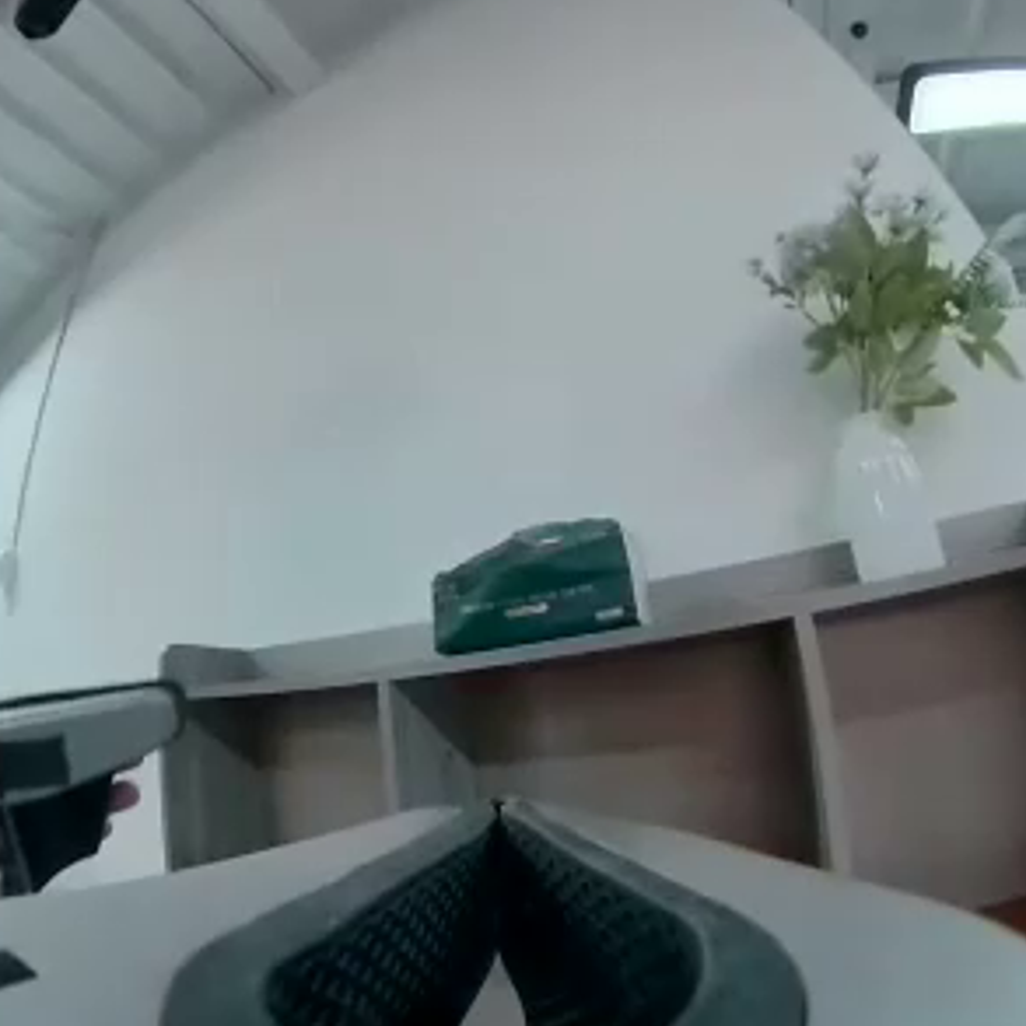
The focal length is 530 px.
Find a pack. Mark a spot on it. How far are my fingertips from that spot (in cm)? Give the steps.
Where the fingertips would meet: pixel (479, 792), depth: about 10.7 cm
Pack: pixel (541, 586), depth: about 39.4 cm
Forward = object depth - fingertip depth = 39.4 - 10.7 = 28.7 cm
Right of the fingertips: about 2.8 cm
Down from the fingertips: about -2.1 cm
Straight-line distance = sqrt(forward^2 + right^2 + down^2) = sqrt(28.7^2 + 2.8^2 + (-2.1)^2) = 28.9 cm
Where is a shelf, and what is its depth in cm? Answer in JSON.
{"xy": [922, 586], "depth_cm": 29.2}
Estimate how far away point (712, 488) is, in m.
0.49
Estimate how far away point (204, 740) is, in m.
0.55
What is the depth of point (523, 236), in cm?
65.1
